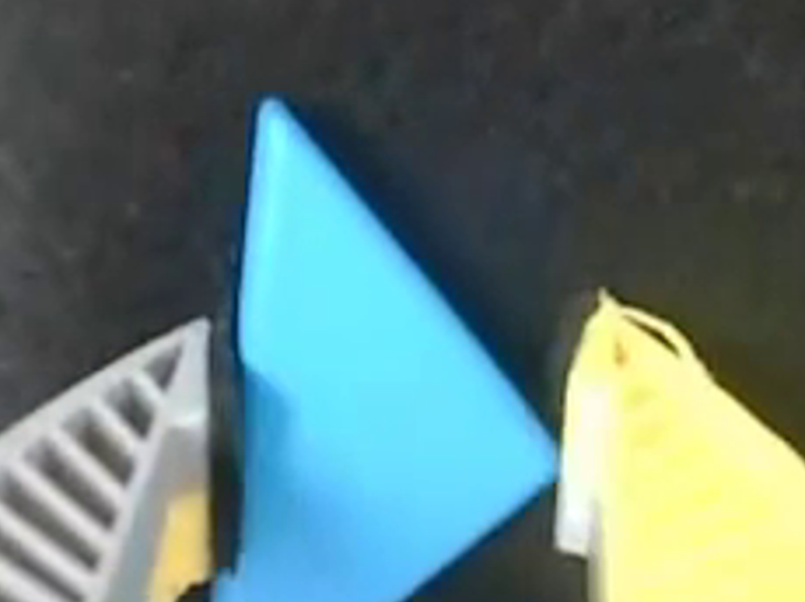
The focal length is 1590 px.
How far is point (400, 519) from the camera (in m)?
0.111
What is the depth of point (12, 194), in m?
0.113
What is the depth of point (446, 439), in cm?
11.0
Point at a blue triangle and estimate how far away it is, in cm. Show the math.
Position in the image: (393, 446)
Edges: (243, 423), (553, 453)
Apparent size = sqrt((553 - 243)^2 + (453 - 423)^2) = 311 px
Real size: about 2.2 cm
Distance from the camera = focal length * real size / apparent size = 1590 * 2.2 / 311 = 11.2 cm
